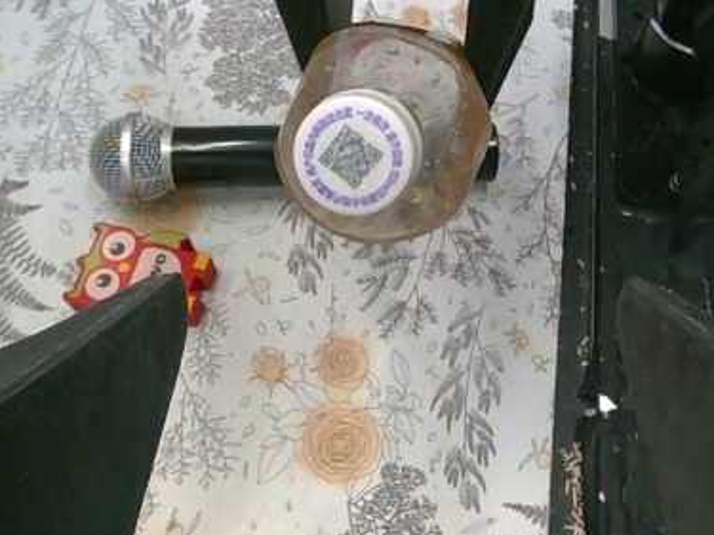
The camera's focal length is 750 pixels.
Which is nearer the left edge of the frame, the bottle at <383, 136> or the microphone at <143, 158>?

The microphone.

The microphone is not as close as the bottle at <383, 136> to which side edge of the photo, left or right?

Right.

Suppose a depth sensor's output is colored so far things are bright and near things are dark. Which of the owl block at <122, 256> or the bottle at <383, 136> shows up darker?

The bottle.

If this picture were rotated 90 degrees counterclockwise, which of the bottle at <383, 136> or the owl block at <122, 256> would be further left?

The bottle.

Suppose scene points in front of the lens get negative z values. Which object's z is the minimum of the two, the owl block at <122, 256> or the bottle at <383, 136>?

The owl block.

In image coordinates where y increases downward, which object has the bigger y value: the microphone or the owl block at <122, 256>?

The owl block.

